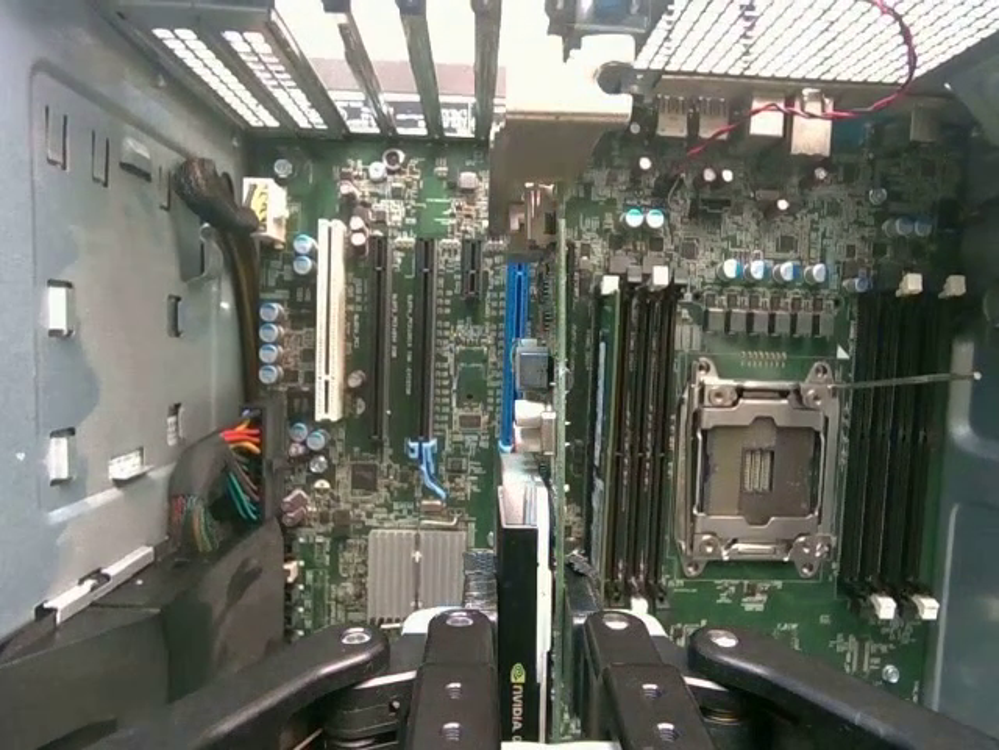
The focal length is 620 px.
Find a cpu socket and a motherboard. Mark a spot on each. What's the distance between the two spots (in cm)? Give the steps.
Cpu socket: at (757, 438), depth ≈ 28.4 cm
Motherboard: at (757, 292), depth ≈ 28.2 cm
Difference in the image plane ≈ 6.7 cm
Depth difference = 28.4 - 28.2 = 0.2 cm
Distance = sqrt(difference in the image plane^2 + depth difference^2) = sqrt(6.7^2 + 0.2^2) = 6.7 cm
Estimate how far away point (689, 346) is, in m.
0.283
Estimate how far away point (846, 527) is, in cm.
28.9
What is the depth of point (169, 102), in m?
0.206
